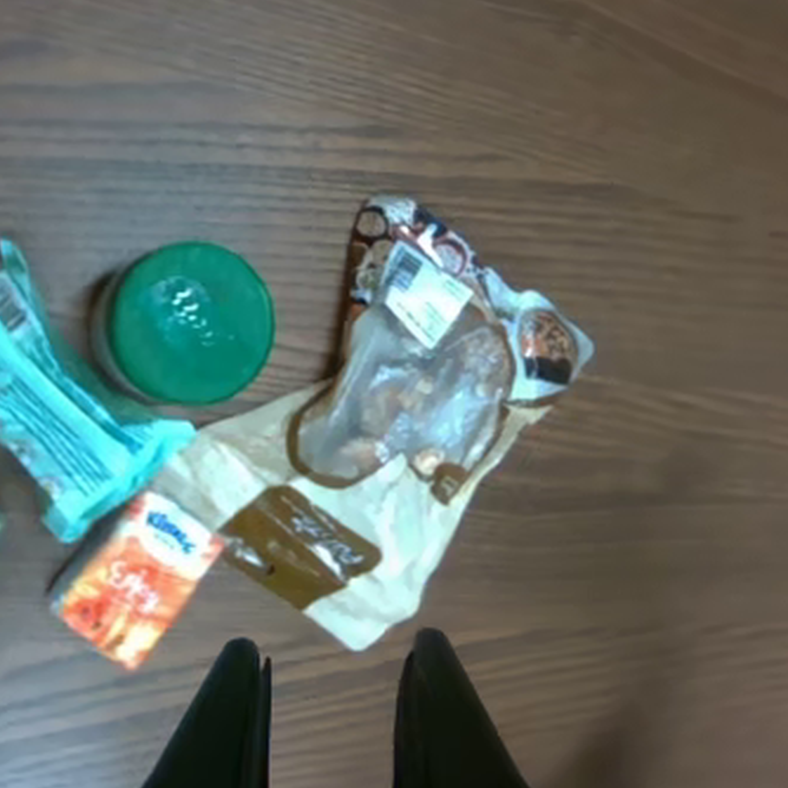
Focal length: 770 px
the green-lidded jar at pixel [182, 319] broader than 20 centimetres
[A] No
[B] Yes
A
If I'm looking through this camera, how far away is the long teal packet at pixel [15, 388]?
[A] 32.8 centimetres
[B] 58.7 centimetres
A
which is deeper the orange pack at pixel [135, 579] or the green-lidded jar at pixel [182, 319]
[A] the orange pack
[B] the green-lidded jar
A
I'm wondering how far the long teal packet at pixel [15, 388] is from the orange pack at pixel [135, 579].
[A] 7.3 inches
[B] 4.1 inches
B
